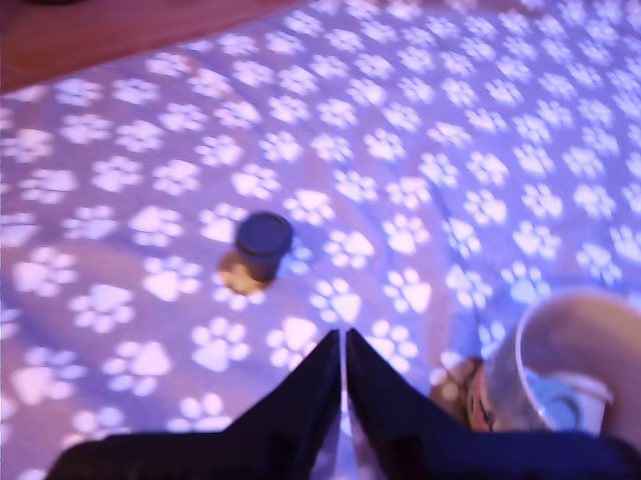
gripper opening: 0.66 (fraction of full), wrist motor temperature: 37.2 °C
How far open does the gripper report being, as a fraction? The gripper reports an opening of 0.66 of full.
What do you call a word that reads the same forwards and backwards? A palindrome.
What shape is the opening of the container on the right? Round.
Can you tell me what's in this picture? A gripper points down at a purplish cloth with pale paw prints, where a small dark cylindrical object stands near a light-coloured round container with something inside it.
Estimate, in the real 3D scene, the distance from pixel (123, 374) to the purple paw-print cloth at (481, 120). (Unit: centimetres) 34.2 centimetres
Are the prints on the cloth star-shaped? No, they're paw prints.
